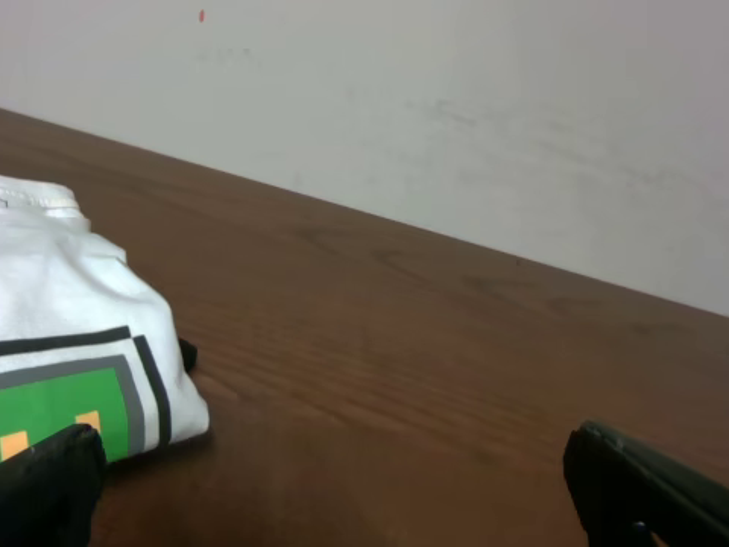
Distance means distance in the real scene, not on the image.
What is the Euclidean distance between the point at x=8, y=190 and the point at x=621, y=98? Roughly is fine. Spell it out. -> Twenty-three inches.
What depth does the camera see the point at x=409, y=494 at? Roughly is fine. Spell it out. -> Twelve inches.
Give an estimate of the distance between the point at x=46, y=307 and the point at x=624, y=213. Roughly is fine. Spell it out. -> Twenty-four inches.
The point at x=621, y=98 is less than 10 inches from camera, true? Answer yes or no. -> No.
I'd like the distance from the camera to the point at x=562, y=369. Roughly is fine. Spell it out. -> Eighteen inches.
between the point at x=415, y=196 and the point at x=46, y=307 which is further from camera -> The point at x=415, y=196.
